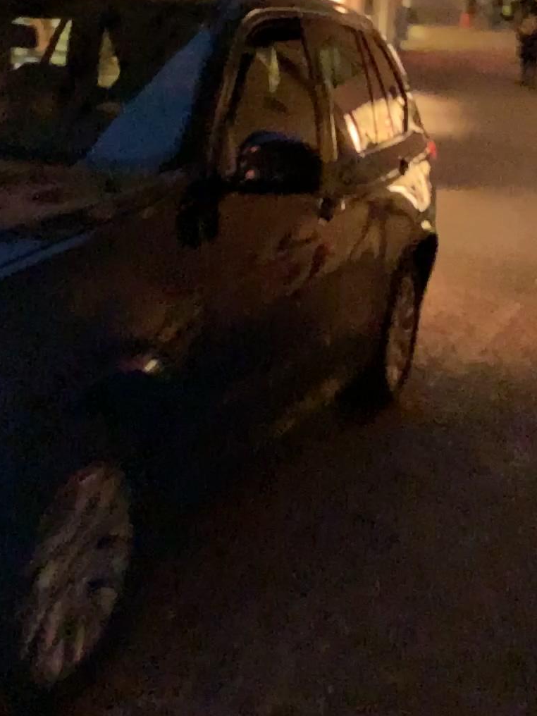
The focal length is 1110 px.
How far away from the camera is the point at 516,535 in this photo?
11.8 feet

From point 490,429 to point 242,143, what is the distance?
2034mm

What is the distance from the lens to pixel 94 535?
2.53 m

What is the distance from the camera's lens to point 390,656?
277cm

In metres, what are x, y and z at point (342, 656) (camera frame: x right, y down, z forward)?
(0.19, 0.75, 2.77)

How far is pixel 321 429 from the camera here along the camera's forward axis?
468 centimetres

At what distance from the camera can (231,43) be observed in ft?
11.0

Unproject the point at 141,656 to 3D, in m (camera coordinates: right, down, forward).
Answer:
(-0.32, 0.75, 2.75)

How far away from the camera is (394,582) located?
3219mm

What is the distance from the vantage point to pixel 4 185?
8.58ft

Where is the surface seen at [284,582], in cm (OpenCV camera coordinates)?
(5, 65, 320)

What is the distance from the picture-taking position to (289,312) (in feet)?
11.5

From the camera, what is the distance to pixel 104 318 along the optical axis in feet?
7.90
